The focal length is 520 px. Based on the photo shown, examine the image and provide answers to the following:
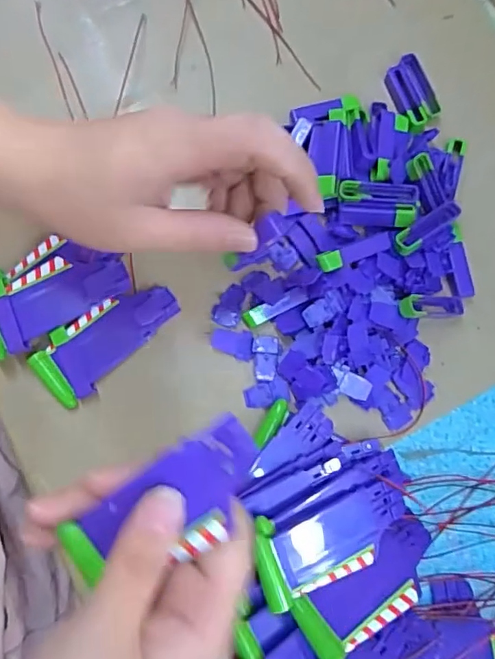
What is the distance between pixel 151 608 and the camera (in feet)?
0.61

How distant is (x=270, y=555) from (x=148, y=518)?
0.09 metres

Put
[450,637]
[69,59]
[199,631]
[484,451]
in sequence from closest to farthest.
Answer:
[199,631] < [450,637] < [484,451] < [69,59]

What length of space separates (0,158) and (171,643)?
20.5 cm

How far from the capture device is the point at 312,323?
30.4cm

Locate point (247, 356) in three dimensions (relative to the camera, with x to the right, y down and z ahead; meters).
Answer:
(0.000, 0.016, 0.312)

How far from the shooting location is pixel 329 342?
0.959 ft

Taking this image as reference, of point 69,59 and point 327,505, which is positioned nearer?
point 327,505

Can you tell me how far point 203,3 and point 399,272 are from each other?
0.23 metres

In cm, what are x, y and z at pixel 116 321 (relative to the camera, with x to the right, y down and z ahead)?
(-7.9, -0.5, 31.2)

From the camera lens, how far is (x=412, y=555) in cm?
28.3

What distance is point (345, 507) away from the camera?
274 millimetres

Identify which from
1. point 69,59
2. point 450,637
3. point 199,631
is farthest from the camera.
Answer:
point 69,59

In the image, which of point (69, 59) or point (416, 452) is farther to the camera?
point (69, 59)

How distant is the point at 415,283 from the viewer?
306mm

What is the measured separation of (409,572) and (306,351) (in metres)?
0.13

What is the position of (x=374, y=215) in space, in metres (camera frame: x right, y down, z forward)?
(0.076, -0.068, 0.308)

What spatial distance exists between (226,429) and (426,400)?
0.16 m

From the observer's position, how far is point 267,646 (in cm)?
25.4

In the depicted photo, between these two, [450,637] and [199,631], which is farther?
[450,637]

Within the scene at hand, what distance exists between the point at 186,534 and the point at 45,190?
0.515 feet

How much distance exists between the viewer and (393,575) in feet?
0.90

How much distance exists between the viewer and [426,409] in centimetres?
30.5
